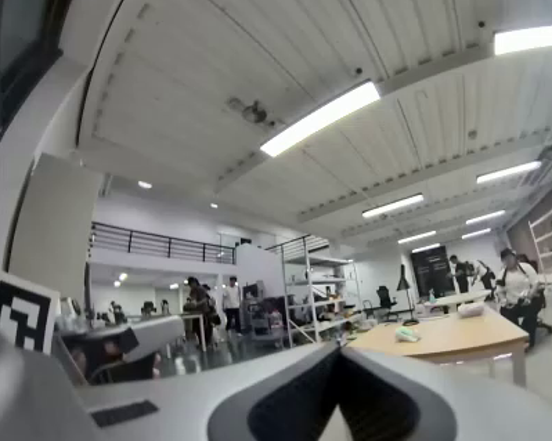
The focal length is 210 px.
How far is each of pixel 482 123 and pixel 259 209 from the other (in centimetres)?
396.5

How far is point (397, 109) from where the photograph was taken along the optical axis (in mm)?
1953

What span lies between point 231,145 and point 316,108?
1.31 meters

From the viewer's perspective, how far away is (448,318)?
3.695 feet

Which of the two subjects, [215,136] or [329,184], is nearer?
[215,136]

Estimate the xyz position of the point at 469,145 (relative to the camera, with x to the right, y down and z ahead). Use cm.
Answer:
(283.9, -126.1, 222.4)

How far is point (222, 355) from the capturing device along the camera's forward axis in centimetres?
335.6

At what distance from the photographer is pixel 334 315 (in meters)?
3.96

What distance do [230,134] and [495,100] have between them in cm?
322.8

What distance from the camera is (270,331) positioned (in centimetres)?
403.9

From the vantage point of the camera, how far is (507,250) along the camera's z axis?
5.194 ft

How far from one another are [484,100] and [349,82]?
1.70 metres

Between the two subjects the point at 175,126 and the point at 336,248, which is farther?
the point at 336,248

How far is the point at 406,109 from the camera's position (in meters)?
1.93

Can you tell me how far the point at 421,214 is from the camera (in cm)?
431.4

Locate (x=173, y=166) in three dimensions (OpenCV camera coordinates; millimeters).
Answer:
(-1463, -759, 2974)

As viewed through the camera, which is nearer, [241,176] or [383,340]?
[383,340]

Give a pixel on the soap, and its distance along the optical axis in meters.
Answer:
(408, 335), 0.907 meters
